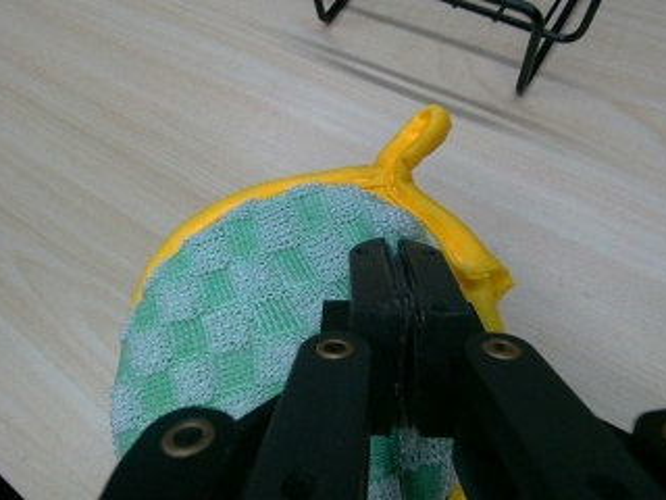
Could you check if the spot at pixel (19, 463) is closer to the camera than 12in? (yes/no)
Yes.
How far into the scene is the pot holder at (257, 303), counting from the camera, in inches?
4.1in.
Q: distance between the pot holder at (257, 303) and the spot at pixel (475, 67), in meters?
0.167m.
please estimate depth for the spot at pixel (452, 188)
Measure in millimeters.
189mm.
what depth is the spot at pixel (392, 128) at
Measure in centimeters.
20.5cm.
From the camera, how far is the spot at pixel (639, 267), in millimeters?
163mm.
